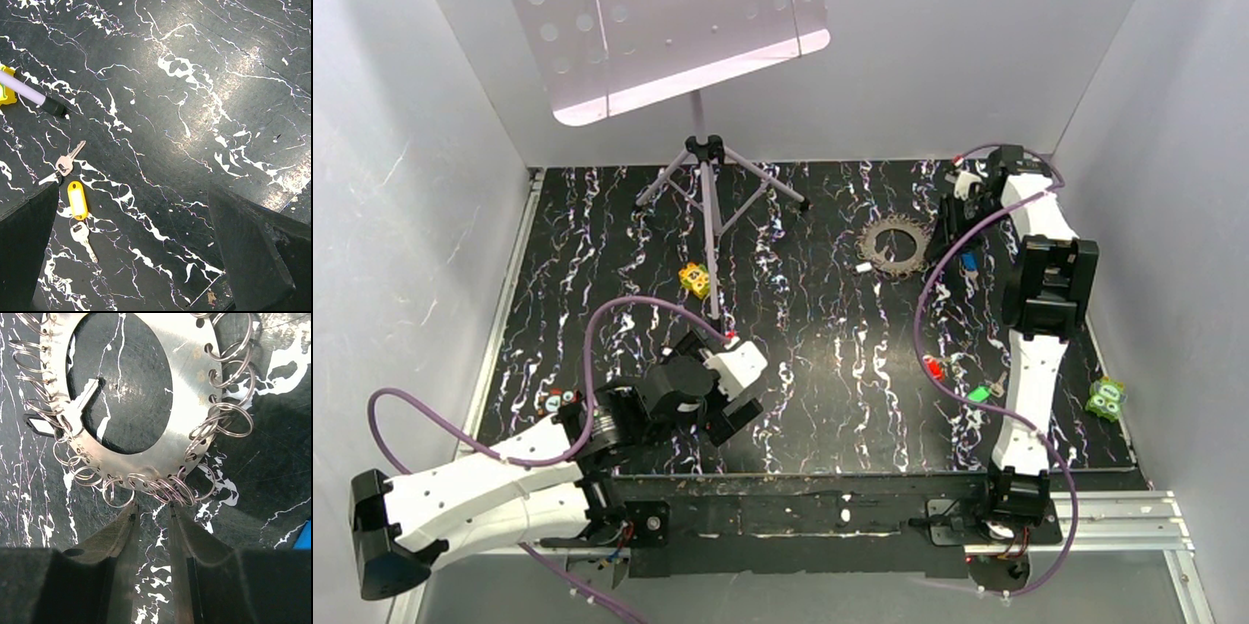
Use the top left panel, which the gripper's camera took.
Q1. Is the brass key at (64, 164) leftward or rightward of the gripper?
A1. left

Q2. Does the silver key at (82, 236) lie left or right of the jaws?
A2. left

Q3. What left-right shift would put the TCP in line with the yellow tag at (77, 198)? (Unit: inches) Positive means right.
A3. -2.8

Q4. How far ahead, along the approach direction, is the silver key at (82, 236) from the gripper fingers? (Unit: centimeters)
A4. 4.5

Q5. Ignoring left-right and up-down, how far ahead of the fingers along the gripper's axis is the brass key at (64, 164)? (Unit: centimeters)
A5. 12.2

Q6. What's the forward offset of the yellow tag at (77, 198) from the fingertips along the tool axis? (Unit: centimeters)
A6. 8.1

